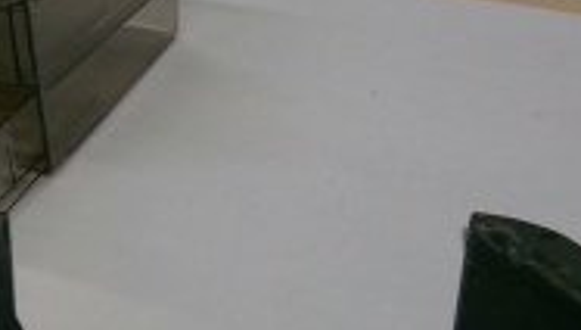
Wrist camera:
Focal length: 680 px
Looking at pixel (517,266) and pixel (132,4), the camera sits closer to pixel (517,266).
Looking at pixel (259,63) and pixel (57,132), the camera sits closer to pixel (57,132).
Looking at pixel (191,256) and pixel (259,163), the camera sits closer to pixel (191,256).
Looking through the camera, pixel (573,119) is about 317 mm away.
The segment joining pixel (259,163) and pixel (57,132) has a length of 79 mm.
